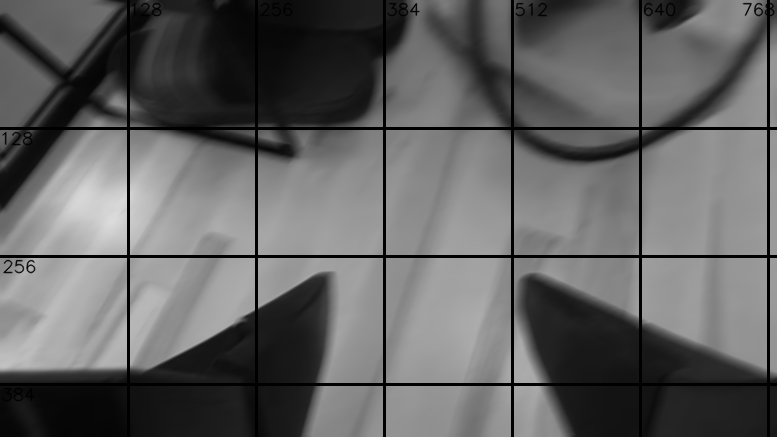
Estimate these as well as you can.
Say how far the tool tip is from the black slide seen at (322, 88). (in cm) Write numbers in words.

Twenty-five centimetres

